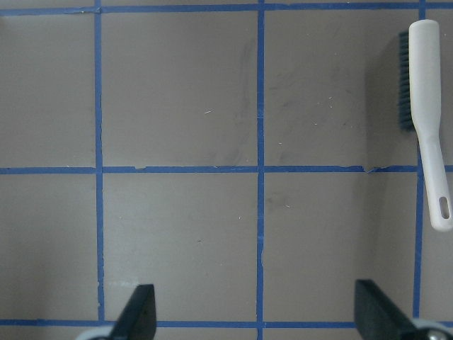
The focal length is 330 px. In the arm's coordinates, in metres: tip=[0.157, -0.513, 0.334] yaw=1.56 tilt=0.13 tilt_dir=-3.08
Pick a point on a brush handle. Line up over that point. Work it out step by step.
Brush handle: pixel (423, 31)
Going straight down, the gripper lands at: (240, 214)
Error right in the picture ≈ 0.243 m
Error up in the picture ≈ 0.241 m
Picture right, in the arm's axes = (cos(yaw), sin(yaw)) = (cos(1.56), sin(1.56)) = (0.011, 1.000)
Picture up, in the arm's axes = (-sin(yaw), cos(yaw)) = (-1.000, 0.011)
Move = error right × picture right + error up × picture up = 0.243 × (0.011, 1.000) + 0.241 × (-1.000, 0.011) = (-0.238, 0.246) m
Goal = tip + move = (0.157, -0.513) + (-0.238, 0.246) = (-0.081, -0.267) m
Length of the move = √((-0.238)² + 0.246²) = 0.342 m
Lined up before the move (within 0.02 m)? 0.342 ≥ 0.02, so no
